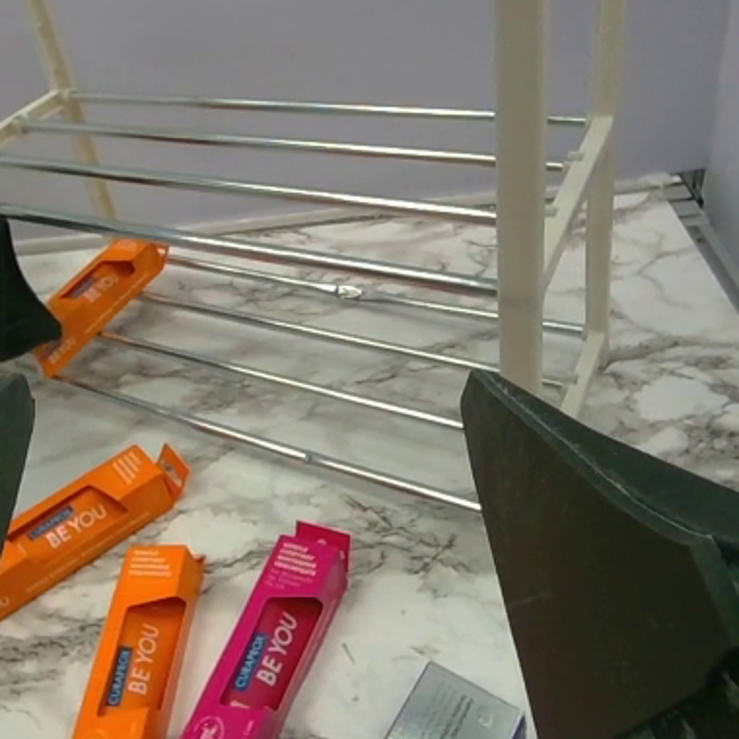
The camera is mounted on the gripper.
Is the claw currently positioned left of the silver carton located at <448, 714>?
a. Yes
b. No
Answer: a.
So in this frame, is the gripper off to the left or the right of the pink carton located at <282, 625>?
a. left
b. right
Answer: a.
